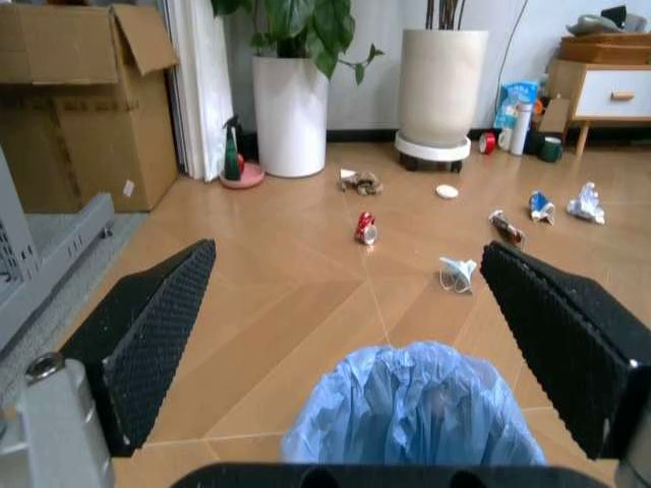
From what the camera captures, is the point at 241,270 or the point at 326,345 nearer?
the point at 326,345

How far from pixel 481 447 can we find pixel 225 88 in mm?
1485

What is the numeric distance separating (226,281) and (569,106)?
80.81 inches

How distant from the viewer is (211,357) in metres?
0.765

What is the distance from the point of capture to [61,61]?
108.1cm

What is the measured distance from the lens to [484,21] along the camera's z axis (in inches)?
76.91

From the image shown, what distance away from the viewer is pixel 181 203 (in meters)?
1.382

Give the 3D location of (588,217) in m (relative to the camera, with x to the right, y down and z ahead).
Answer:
(1.078, -0.081, 1.317)

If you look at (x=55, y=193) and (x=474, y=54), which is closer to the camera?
(x=55, y=193)

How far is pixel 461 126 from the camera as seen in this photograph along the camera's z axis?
1606 mm

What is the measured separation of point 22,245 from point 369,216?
3.289ft

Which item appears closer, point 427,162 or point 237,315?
point 237,315

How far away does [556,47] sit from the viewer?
6.671 feet

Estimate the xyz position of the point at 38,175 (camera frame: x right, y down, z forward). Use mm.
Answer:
(-1087, -195, 1235)

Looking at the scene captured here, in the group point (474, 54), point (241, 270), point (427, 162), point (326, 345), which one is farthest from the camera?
point (427, 162)

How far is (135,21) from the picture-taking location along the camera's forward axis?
117.2 centimetres

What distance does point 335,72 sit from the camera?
1.979 metres

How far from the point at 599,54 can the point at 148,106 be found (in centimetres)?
230.4

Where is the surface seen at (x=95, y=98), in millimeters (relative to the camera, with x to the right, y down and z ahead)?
(-809, -388, 1151)

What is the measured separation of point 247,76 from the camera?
1.858m

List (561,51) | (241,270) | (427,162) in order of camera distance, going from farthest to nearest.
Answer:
1. (561,51)
2. (427,162)
3. (241,270)

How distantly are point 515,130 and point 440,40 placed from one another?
797 millimetres

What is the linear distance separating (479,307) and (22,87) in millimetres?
1583
